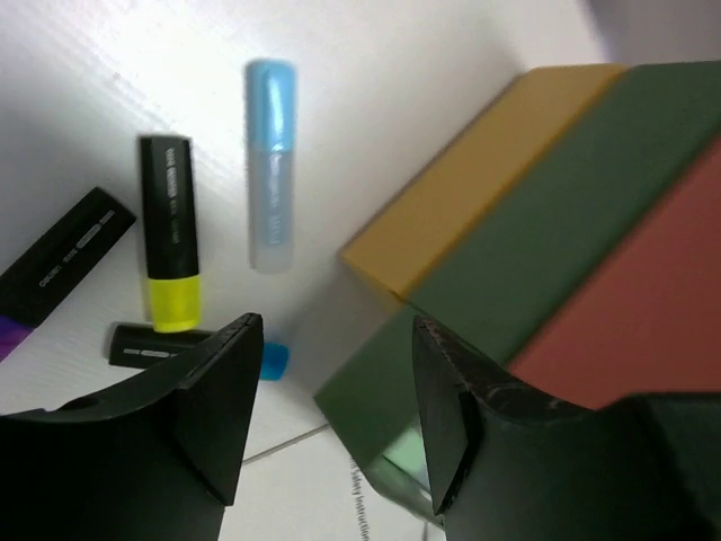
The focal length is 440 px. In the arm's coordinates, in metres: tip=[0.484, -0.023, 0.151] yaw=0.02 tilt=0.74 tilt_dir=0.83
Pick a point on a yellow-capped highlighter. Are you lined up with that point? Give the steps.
Yellow-capped highlighter: at (166, 162)
Where the gripper would land if it went straight down: (220, 232)
Gap right in the image ≈ -0.026 m
Gap up in the image ≈ 0.043 m
Image right, in the arm's axes = (cos(yaw), sin(yaw)) = (cos(0.02), sin(0.02)) = (1.000, 0.020)
Image up, in the arm's axes = (-sin(yaw), cos(yaw)) = (-0.020, 1.000)
Move = gap right × image right + gap up × image up = -0.026 × (1.000, 0.020) + 0.043 × (-0.020, 1.000) = (-0.027, 0.042) m
New position = tip + move = (0.484, -0.023) + (-0.027, 0.042) = (0.457, 0.019) m
Distance to move = √((-0.027)² + 0.042²) = 0.050 m
Lined up (within 0.02 m)? 0.050 ≥ 0.02, so no
